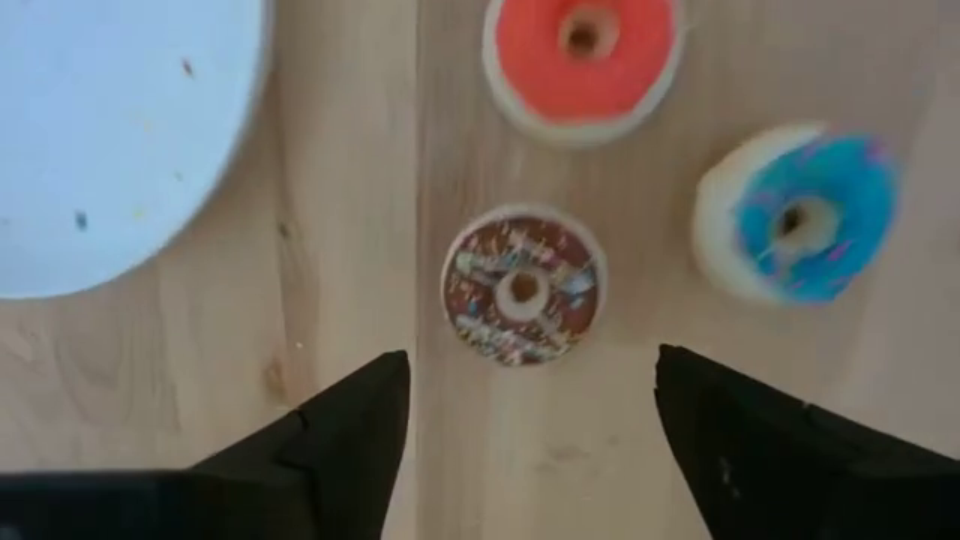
To help someone find the light blue donut near [837, 171], should I tell them to look right of the tiny brown donut near [525, 267] in the image?
=> yes
Sweeping the gripper from the image's left edge toward its right edge, which object does it meet first, the light blue donut near [837, 171] or the tiny brown donut near [525, 267]?
=> the tiny brown donut
